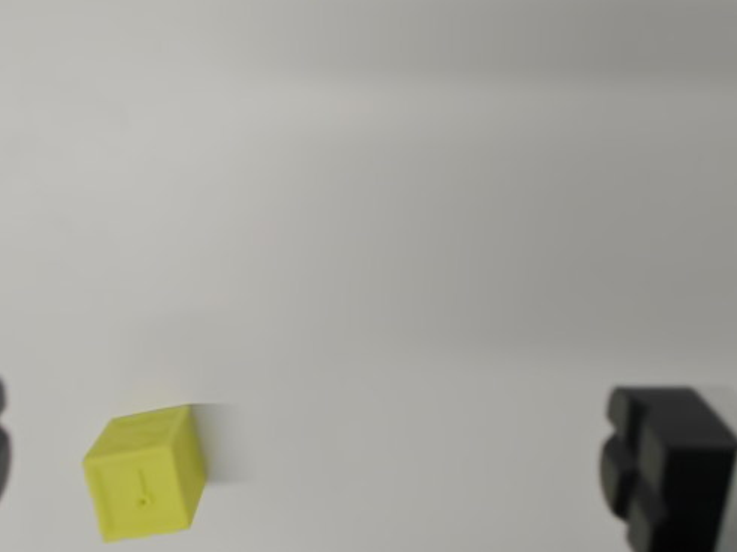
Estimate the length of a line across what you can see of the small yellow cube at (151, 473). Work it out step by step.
Real span: about 7.6 cm
Edge pixels: (88, 486), (206, 462)
Span in pixels = sqrt((206 - 88)^2 + (486 - 462)^2) = 120 px
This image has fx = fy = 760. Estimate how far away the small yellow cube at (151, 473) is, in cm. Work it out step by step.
Distance from the camera = focal length * real span / span in pixels = 760 * 7.6 / 120 = 48.1 cm
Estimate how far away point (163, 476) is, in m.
0.449
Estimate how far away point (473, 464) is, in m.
0.496
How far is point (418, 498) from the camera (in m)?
0.501
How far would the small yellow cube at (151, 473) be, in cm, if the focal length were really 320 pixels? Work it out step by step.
Distance from the camera = focal length * real span / span in pixels = 320 * 7.6 / 120 = 20.3 cm
